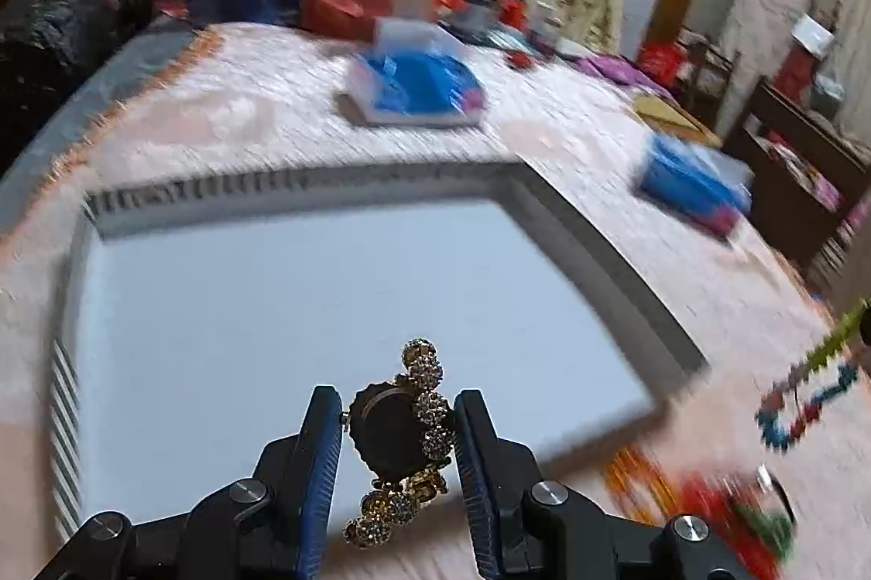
Query: How wide should I open the fingers to get around the dark round disc? Use a full sentence.
Result: Edge to edge, the dark round disc spans 1.7 cm.
Query: Of the two, the dark round disc and the white tray, which one is farther back? Use a full sentence.
Result: Between the dark round disc and the white tray, the one lying at greater depth is the white tray.
Query: length the dark round disc please
Use a full sentence.
Result: In real life, the dark round disc is about 2.6 cm long.
